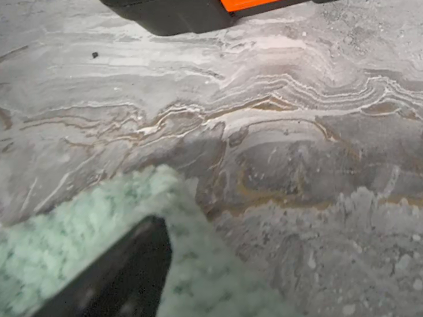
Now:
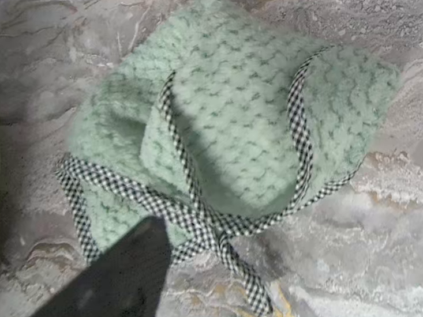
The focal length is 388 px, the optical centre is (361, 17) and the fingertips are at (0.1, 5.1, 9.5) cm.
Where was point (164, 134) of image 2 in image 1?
out of view
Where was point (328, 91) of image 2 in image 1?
out of view
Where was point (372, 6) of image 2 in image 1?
[410, 276]
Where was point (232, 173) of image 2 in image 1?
out of view
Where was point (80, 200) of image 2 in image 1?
out of view
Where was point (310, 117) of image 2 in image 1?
out of view
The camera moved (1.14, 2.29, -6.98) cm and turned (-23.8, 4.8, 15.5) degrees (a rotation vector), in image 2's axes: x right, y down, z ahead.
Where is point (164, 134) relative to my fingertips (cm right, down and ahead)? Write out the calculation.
Match in image 1: out of view, so can't triangulate
Depth ≈ 18.8 cm
Right of the camera ≈ -9.5 cm
Down from the camera ≈ 5.3 cm
Offset = (right, down, depth) − fingertips = (-9.5, 5.3, 18.8) − (0.1, 5.1, 9.5) = (-9.6, 0.2, 9.3) cm
If I closed now, would that point be between the fingertips? no
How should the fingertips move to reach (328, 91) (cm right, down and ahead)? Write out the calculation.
Match in image 1: out of view, so can't triangulate
Depth ≈ 17.4 cm
Right of the camera ≈ -1.5 cm
Down from the camera ≈ 3.1 cm
Offset = (right, down, depth) − fingertips = (-1.5, 3.1, 17.4) − (0.1, 5.1, 9.5) = (-1.6, -2.0, 7.9) cm
If I closed now, would that point be between the fingertips? no
